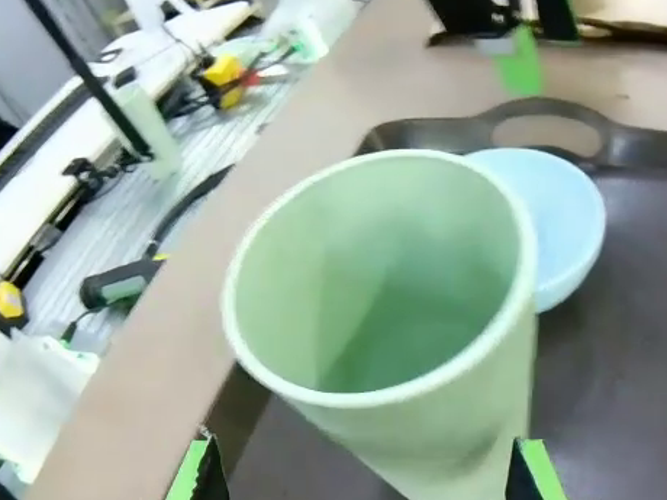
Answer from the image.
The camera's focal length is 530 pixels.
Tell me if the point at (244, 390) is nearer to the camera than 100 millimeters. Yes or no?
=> no
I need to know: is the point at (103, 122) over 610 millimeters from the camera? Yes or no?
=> yes
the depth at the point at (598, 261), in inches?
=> about 11.7 inches
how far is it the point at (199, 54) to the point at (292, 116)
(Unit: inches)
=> about 27.5 inches
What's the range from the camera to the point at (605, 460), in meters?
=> about 0.218 meters
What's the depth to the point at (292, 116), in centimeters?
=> about 55.1 centimeters
